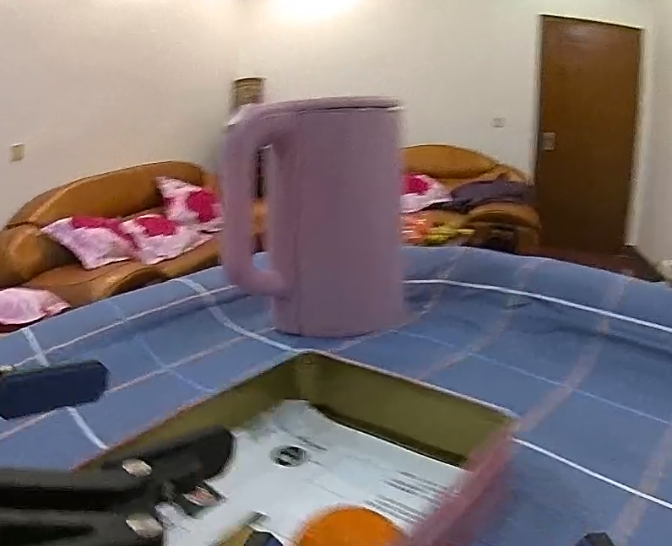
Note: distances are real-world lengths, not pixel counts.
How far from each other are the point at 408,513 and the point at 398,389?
7.2 cm

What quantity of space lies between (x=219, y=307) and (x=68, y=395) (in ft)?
1.093

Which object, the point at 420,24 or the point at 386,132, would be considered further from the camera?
the point at 420,24

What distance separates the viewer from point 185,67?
3813 millimetres

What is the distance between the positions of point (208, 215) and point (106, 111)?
1.034 metres

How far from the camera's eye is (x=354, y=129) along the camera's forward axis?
430mm

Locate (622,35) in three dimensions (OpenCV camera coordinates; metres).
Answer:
(2.214, -2.164, 3.579)

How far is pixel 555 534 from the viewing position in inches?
8.12

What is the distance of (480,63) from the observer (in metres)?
3.993

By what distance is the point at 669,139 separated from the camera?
3.157 m

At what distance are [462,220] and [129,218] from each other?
2000 millimetres

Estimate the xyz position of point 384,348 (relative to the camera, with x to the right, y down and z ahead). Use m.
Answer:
(0.041, 0.064, 0.431)

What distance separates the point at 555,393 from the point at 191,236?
2577mm

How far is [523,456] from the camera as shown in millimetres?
271

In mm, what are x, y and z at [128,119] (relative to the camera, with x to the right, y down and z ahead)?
(-1428, -1113, 3277)

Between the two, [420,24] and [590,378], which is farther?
[420,24]

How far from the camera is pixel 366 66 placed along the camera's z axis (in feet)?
13.966

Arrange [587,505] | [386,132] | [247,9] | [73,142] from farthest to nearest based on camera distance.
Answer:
1. [247,9]
2. [73,142]
3. [386,132]
4. [587,505]

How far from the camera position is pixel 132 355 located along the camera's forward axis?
43.1 cm

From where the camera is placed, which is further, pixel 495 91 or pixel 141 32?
pixel 495 91

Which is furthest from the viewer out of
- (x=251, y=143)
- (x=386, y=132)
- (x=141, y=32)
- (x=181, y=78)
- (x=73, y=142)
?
(x=181, y=78)

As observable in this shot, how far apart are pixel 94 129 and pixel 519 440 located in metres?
3.344

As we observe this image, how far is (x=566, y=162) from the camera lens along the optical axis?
3985mm
